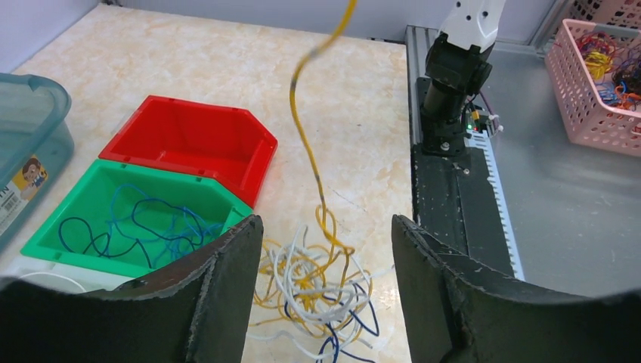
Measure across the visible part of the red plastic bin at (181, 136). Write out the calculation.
Real size: about 18.5 cm
Edge pixels: (128, 119), (268, 165)
Size in pixels = sqrt((268 - 128)^2 + (165 - 119)^2) = 147 px
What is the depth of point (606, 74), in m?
0.642
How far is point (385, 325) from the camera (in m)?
0.356
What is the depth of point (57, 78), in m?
0.569
